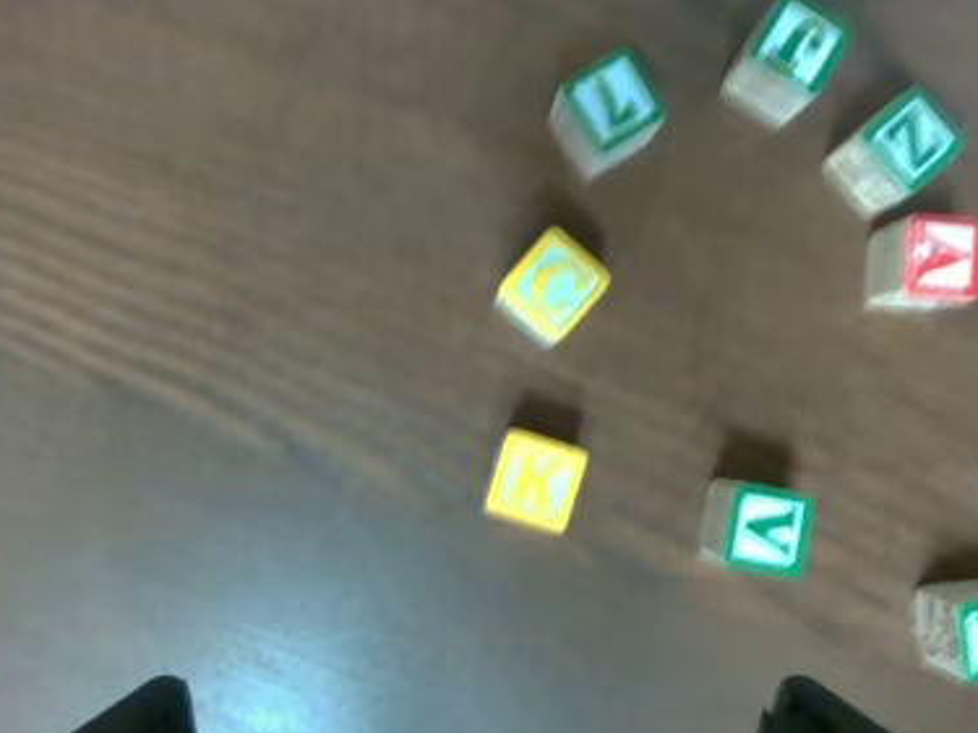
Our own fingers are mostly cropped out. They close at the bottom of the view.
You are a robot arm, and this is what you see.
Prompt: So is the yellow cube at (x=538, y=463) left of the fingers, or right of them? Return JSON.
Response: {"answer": "right"}

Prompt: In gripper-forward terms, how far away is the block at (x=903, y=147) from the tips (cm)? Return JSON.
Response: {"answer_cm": 25.5}

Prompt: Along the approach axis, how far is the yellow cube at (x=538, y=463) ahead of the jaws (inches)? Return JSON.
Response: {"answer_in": 7.8}

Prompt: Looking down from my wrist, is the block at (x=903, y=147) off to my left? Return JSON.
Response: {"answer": false}

